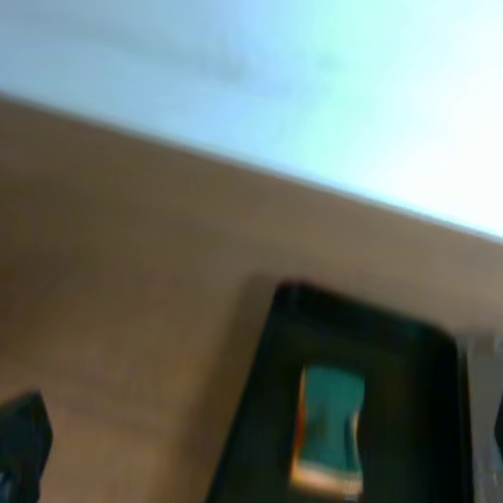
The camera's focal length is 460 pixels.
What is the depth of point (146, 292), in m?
0.466
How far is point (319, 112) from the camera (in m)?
0.608
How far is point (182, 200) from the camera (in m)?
0.581
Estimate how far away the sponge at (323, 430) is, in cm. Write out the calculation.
True span ≈ 5.1 cm
Opposite edges: (295, 428), (356, 434)
Apparent span = √((356 − 295)² + (434 − 428)²) = 61 px
Distance from the camera = focal length × true span / apparent span = 460 × 5.1 / 61 = 38.5 cm
